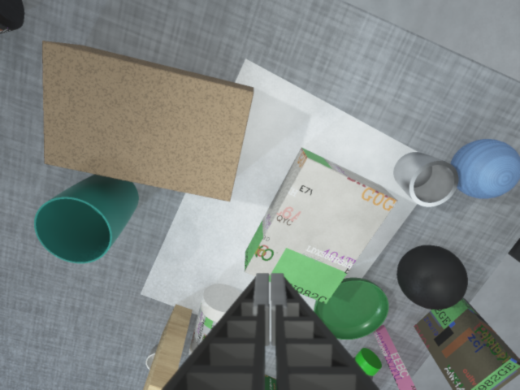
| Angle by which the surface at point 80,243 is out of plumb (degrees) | 2° |
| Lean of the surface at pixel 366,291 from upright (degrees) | 90° |
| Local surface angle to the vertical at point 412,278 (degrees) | 26° |
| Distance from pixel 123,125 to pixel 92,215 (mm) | 132 millimetres |
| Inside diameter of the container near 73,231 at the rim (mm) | 59 millimetres |
